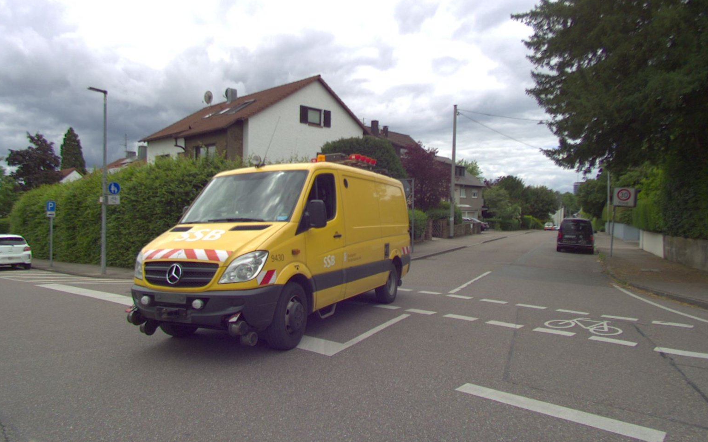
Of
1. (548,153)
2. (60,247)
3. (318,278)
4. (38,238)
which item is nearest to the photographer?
(318,278)

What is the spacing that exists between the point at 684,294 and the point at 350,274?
8.21 meters

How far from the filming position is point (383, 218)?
813 cm

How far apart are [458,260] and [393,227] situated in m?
11.8

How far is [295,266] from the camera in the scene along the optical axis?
5323mm

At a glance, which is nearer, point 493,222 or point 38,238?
point 38,238

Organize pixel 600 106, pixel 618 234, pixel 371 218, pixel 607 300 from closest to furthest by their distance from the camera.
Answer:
pixel 371 218
pixel 607 300
pixel 600 106
pixel 618 234

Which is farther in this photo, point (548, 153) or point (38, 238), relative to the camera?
point (38, 238)

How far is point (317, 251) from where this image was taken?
19.0 feet

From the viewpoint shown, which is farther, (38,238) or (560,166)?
(38,238)

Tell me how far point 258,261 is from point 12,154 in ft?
202

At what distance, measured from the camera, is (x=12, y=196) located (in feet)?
165

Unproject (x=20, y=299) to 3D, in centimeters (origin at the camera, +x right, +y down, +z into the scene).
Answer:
(-748, 173, 994)

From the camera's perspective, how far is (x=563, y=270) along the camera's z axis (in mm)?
17100

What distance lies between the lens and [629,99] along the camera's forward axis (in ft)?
38.4

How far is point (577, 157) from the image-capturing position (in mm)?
13777

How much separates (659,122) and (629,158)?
4.99 feet

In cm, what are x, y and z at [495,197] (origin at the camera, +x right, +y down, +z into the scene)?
(1748, -287, 5855)

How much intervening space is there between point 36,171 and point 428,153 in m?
47.6

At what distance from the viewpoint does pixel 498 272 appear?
50.2 ft

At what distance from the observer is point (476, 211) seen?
59.5m

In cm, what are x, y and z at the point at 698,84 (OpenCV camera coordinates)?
(826, -320, 1159)

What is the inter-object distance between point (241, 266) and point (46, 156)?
60.3 meters
